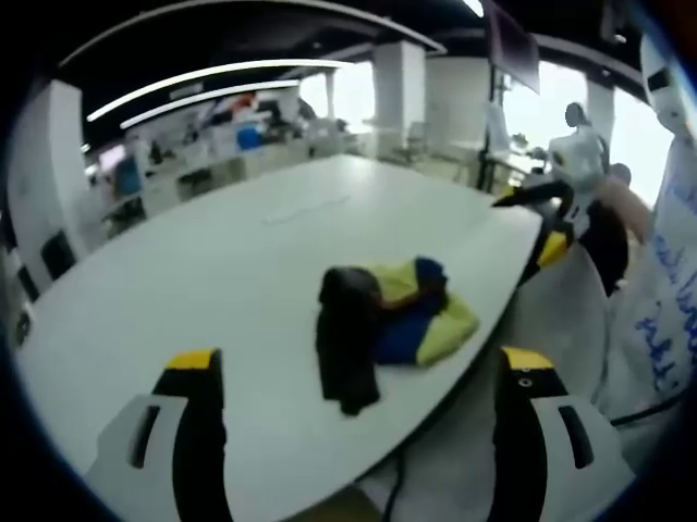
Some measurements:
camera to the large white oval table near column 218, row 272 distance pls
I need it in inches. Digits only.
17.6

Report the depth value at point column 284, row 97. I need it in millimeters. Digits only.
4665

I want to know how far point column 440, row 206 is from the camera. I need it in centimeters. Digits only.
70.5

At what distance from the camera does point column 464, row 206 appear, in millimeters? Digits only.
712

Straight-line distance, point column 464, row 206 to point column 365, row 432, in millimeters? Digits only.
716

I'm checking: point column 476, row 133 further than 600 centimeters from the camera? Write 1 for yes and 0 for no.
0

